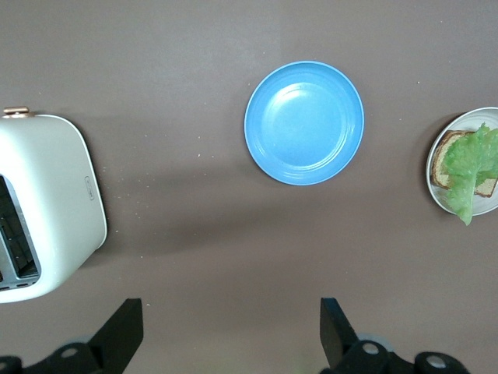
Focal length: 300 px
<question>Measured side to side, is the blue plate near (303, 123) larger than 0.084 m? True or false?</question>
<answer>True</answer>
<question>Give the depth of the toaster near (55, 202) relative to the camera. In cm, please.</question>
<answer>Somewhere near 37.1 cm.</answer>
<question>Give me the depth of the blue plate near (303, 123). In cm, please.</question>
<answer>It's 50.2 cm away.</answer>
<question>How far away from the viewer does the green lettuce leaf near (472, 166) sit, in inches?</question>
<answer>19.9 in, roughly.</answer>
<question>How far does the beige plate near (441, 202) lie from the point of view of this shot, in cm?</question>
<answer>Close to 54.7 cm.</answer>
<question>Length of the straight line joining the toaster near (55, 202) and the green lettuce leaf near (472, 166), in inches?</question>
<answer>About 25.0 in apart.</answer>
